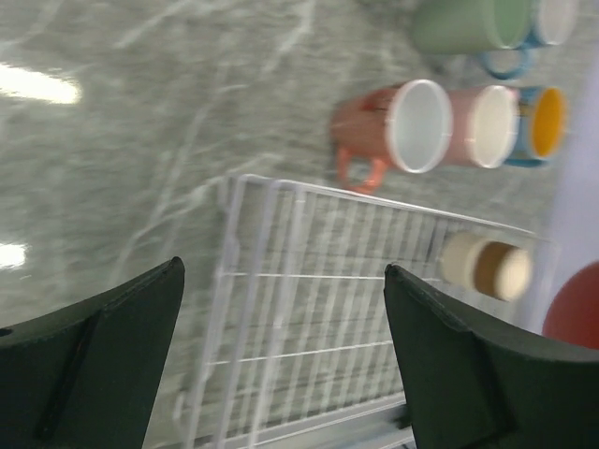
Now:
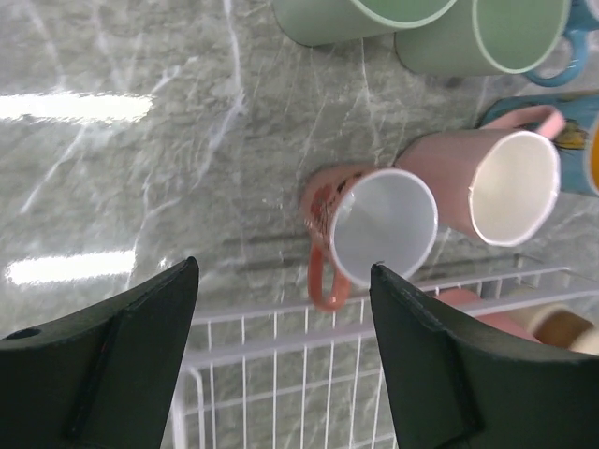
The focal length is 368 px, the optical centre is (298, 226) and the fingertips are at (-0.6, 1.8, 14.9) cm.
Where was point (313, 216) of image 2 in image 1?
[364, 111]
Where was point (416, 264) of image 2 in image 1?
[430, 162]
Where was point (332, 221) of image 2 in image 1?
[395, 103]
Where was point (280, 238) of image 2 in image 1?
[311, 147]
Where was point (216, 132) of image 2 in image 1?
[285, 40]
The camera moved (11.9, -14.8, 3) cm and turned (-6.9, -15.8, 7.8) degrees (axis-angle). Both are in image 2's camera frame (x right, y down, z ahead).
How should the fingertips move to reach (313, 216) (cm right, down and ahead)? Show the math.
In image 1: (364, 111)
Lens distortion: small
Corrected for the turn = (364, 111) rotated by (6.9, 15.8, -7.8) degrees = (461, 30)
Disparity in y = 30 − 216 = -186 px
Pixels from centre = 30 − 226 = -196 px
Depth = (focal length × move down − pixels from centre × move ahead) / disparity = (368 × (-14.8) − (-196) × 3) / (-186) = (-5446.4 − (-588)) / (-186) = -4858.4 / (-186) = 26.1 cm
Right of the camera = (x − centre x) × depth / focal length = (313 − 298) × 26.1 / 368 = 1.1 cm
Down from the camera = (y − centre y) × depth / focal length = (216 − 226) × 26.1 / 368 = -0.7 cm
Offset = (right, down, depth) − fingertips = (1.1, -0.7, 26.1) − (-0.6, 1.8, 14.9) = (1.7, -2.5, 11.2) cm
Between the fingers? no
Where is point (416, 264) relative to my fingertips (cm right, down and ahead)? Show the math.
In image 1: (430, 162)
Lens distortion: small
Corrected for the turn = (430, 162) rotated by (6.9, 15.8, -7.8) degrees = (552, 72)
Disparity in y = 72 − 264 = -192 px
Pixels from centre = 72 − 226 = -154 px
Depth = (focal length × move down − pixels from centre × move ahead) / disparity = (368 × (-14.8) − (-154) × 3) / (-192) = (-5446.4 − (-462)) / (-192) = -4984.4 / (-192) = 26.0 cm
Right of the camera = (x − centre x) × depth / focal length = (416 − 298) × 26.0 / 368 = 8.3 cm
Down from the camera = (y − centre y) × depth / focal length = (264 − 226) × 26.0 / 368 = 2.7 cm
Offset = (right, down, depth) − fingertips = (8.3, 2.7, 26.0) − (-0.6, 1.8, 14.9) = (8.9, 0.9, 11.1) cm
Between the fingers? no
